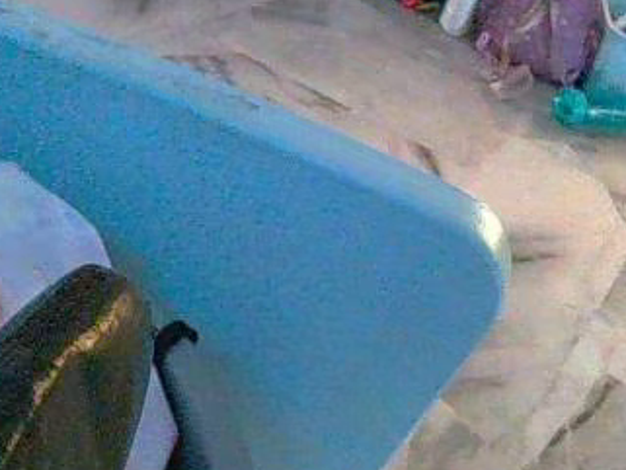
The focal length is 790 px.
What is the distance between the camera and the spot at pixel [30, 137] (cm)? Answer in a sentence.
The estimated depth of the spot at pixel [30, 137] from the camera is 33.6 centimetres.
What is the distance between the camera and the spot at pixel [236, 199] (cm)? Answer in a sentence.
The estimated depth of the spot at pixel [236, 199] from the camera is 32.2 centimetres.
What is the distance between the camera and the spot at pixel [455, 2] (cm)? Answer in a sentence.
The estimated depth of the spot at pixel [455, 2] from the camera is 175.8 centimetres.
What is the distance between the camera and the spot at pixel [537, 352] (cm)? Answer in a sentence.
The estimated depth of the spot at pixel [537, 352] from the camera is 112.5 centimetres.
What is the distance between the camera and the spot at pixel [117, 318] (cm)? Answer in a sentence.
The estimated depth of the spot at pixel [117, 318] from the camera is 9.2 centimetres.
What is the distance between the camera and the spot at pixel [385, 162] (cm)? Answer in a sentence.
The estimated depth of the spot at pixel [385, 162] from the camera is 31.2 centimetres.
